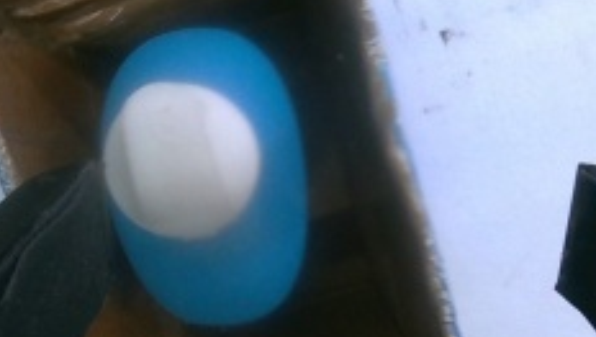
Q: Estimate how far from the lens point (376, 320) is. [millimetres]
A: ~248 millimetres.
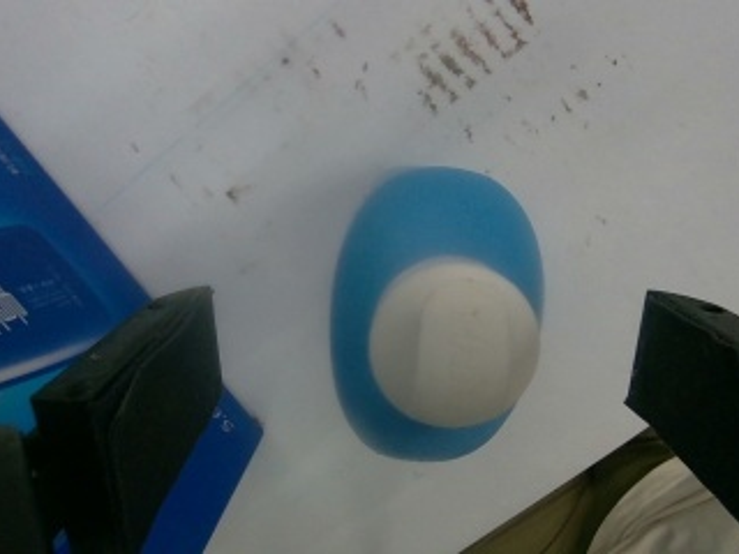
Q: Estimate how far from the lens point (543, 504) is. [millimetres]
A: ~448 millimetres.
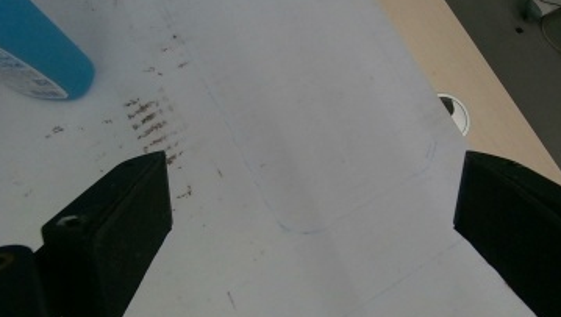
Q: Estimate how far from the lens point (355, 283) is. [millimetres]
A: ~301 millimetres.
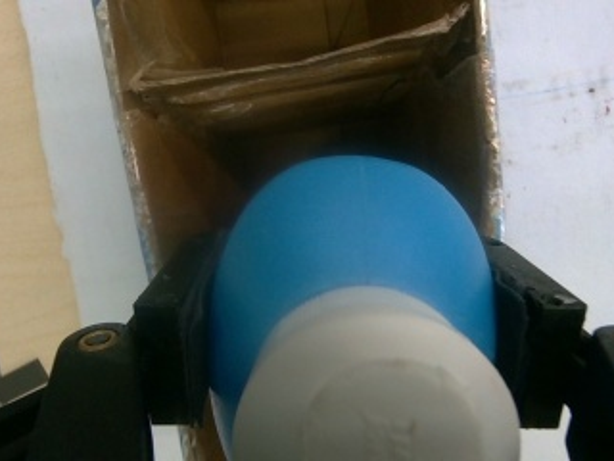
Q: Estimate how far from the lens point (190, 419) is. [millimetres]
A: ~77 millimetres.
